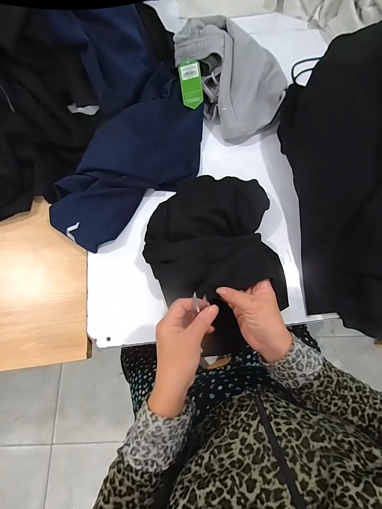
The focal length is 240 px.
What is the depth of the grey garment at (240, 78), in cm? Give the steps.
Edges: (192, 18), (264, 128)
Real span ≈ 31.2 cm
Span in pixels = √((264 - 192)² + (128 - 18)²) = 131 px
Distance from the camera = focal length × real span / span in pixels = 240 × 31.2 / 131 = 57.2 cm
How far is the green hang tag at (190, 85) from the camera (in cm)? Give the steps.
Edges: (187, 60), (194, 109)
Real span ≈ 11.7 cm
Span in pixels = √((194 - 187)² + (109 - 60)²) = 49 px
Distance from the camera = focal length × real span / span in pixels = 240 × 11.7 / 49 = 57.3 cm
